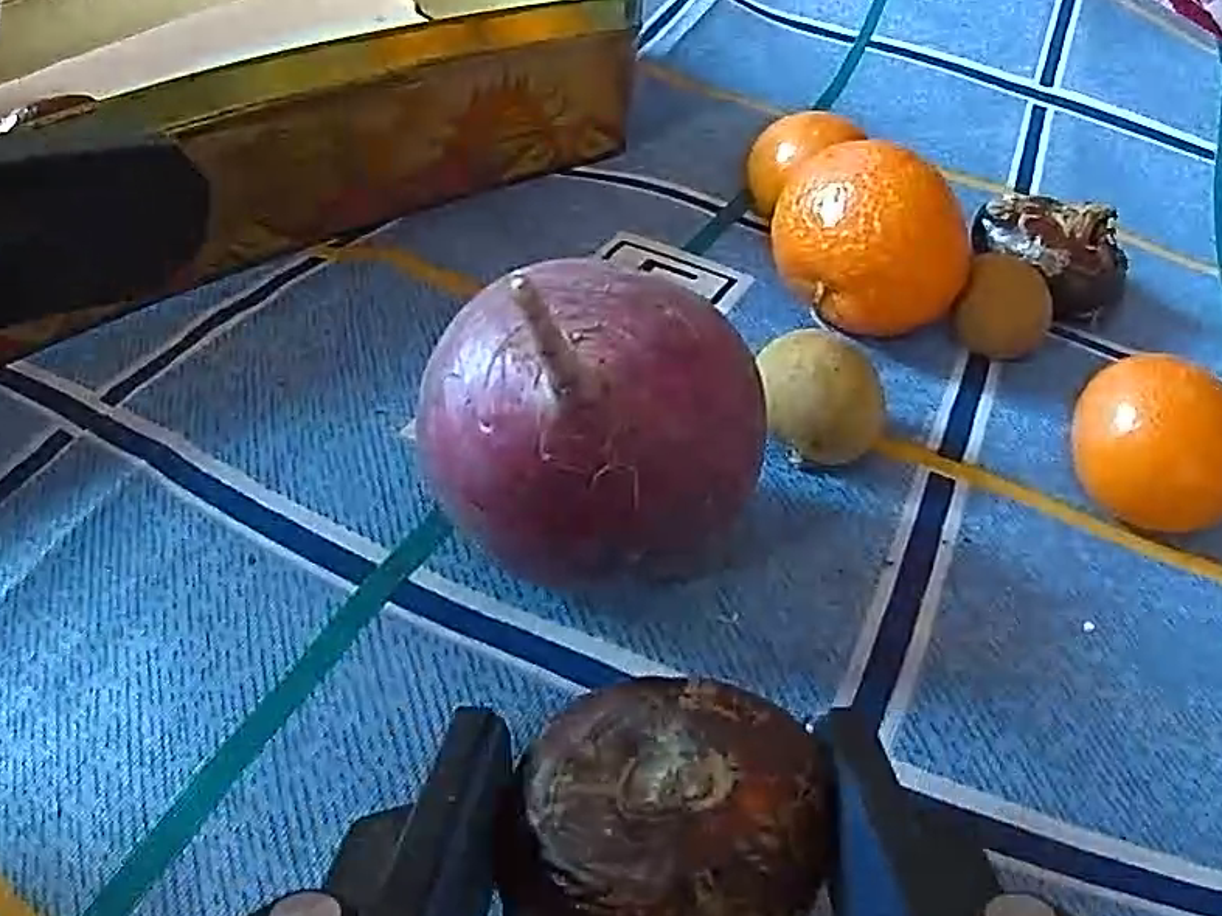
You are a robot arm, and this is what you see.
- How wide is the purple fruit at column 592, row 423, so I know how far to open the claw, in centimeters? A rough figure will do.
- ~5 cm.
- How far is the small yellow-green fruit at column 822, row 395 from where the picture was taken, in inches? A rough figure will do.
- ~7 in.
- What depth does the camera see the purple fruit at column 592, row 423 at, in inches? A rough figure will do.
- ~5 in.
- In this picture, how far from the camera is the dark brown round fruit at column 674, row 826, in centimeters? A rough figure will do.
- ~10 cm.
